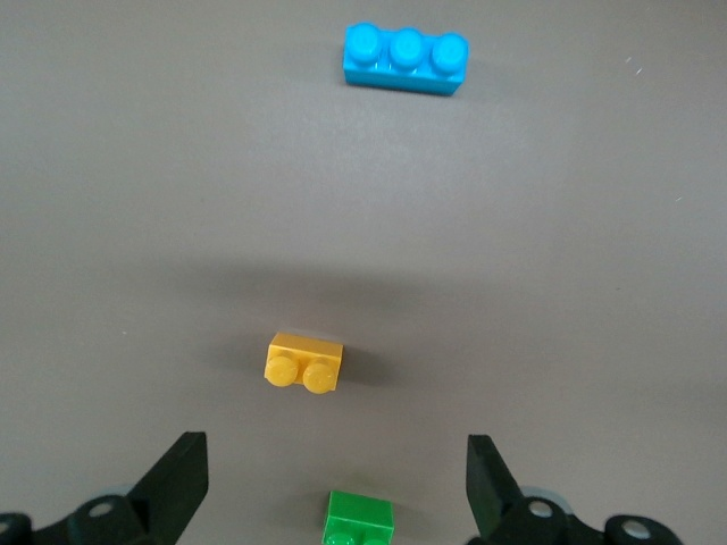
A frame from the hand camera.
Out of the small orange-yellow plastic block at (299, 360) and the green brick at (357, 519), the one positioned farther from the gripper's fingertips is the green brick.
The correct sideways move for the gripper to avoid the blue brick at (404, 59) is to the left.
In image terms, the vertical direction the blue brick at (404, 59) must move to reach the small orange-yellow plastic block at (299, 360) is down.
